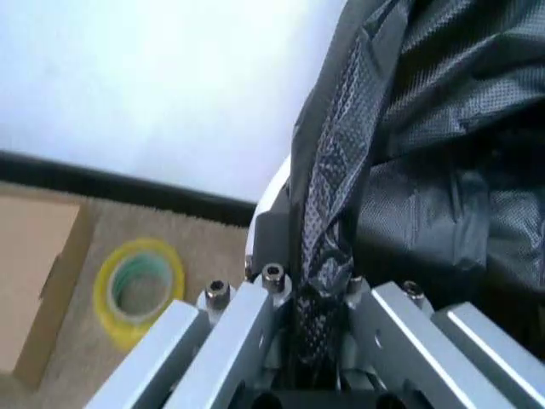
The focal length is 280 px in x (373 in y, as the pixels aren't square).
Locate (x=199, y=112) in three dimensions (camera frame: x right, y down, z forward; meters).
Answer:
(-0.102, -0.101, 0.396)

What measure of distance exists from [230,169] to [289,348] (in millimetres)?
385

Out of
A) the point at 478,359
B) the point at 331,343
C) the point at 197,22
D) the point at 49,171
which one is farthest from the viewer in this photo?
the point at 49,171

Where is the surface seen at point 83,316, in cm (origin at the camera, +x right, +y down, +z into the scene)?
(-27.5, 12.1, 40.1)

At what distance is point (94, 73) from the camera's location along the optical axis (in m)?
0.362

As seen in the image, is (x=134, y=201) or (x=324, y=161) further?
(x=134, y=201)

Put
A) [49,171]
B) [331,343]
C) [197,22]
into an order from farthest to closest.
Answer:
[49,171] → [197,22] → [331,343]

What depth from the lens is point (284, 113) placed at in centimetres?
39.7

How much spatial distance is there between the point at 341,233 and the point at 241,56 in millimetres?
309

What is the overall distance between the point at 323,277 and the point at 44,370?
44.1cm

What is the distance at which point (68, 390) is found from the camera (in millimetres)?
354

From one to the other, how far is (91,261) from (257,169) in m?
0.292

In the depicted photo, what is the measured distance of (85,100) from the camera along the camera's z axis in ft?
1.265

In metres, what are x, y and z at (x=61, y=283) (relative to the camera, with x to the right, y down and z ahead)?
(-0.294, 0.081, 0.384)

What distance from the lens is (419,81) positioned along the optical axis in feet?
0.332

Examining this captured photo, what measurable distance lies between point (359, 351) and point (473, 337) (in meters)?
0.031

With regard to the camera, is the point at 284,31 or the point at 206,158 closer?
the point at 284,31

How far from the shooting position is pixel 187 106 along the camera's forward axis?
0.390 m

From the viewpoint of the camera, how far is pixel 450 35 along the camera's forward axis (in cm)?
9.3

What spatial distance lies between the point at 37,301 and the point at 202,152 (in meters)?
0.259

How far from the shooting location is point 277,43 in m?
0.339

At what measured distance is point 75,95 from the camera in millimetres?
381
